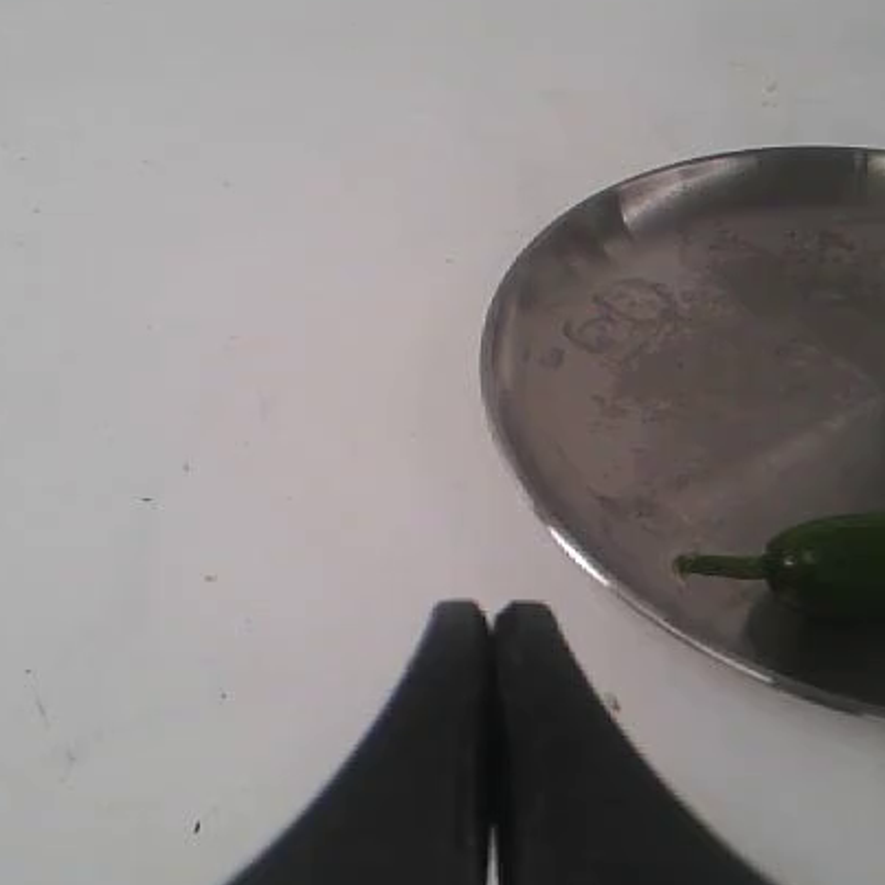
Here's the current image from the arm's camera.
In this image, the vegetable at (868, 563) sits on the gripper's right.
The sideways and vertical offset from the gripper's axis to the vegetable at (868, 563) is 94 millimeters to the right and 61 millimeters down.
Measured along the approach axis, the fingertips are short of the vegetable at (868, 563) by 134 millimeters.
